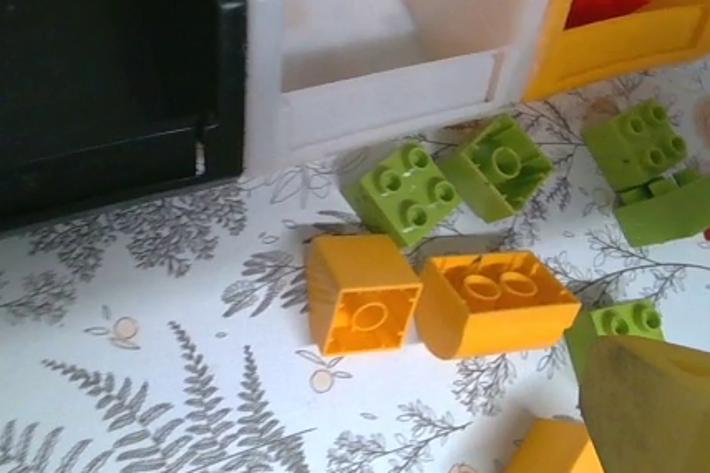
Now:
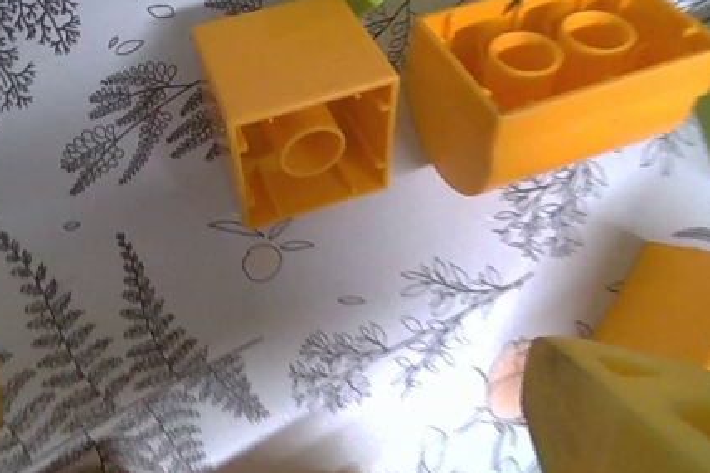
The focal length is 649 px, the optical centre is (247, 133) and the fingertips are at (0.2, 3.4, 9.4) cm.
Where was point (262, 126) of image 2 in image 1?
[353, 295]
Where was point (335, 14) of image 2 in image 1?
[389, 246]
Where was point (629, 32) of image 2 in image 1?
[534, 287]
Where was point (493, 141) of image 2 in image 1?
[464, 328]
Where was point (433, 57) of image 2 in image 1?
[435, 279]
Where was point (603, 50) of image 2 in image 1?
[520, 293]
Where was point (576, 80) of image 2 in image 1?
[506, 305]
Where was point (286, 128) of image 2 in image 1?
[361, 300]
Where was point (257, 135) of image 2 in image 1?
[349, 299]
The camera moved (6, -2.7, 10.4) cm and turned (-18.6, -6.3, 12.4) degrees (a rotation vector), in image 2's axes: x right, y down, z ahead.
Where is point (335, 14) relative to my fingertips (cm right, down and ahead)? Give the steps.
Match in image 1: (389, 246)
Lens distortion: small
Corrected for the turn = (389, 246) rotated by (18.6, 6.3, -12.4) degrees = (465, -8)
Disparity in x = 465 - 335 = 130 px
Pixels from centre = 465 - 247 = 218 px
Depth = (focal length * move right - pixels from centre * move ahead) / disparity = (649 * 6 - 218 * 10.4) / 130 = (3894 - 2267.2) / 130 = 1626.8 / 130 = 12.5 cm
Right of the camera = (x - centre x) * depth / focal length = (335 - 247) * 12.5 / 649 = 1.7 cm
Down from the camera = (y - centre y) * depth / focal length = (14 - 133) * 12.5 / 649 = -2.3 cm
Offset = (right, down, depth) - fingertips = (1.7, -2.3, 12.5) - (0.2, 3.4, 9.4) = (1.5, -5.7, 3.1) cm
Between the fingers? no
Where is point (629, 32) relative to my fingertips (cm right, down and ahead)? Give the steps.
Match in image 1: (534, 287)
Lens distortion: small
Corrected for the turn = (534, 287) rotated by (18.6, 6.3, -12.4) degrees = (626, 1)
Disparity in y = 1 - 32 = -31 px
Pixels from centre = 1 - 133 = -132 px
Depth = (focal length * move down - pixels from centre * move ahead) / disparity = (649 * (-2.7) - (-132) * 10.4) / (-31) = (-1752.3 - (-1372.8)) / (-31) = -379.5 / (-31) = 12.2 cm
Right of the camera = (x - centre x) * depth / focal length = (629 - 247) * 12.2 / 649 = 7.2 cm
Down from the camera = (y - centre y) * depth / focal length = (32 - 133) * 12.2 / 649 = -1.9 cm
Offset = (right, down, depth) - fingertips = (7.2, -1.9, 12.2) - (0.2, 3.4, 9.4) = (7.0, -5.3, 2.8) cm
Between the fingers? no
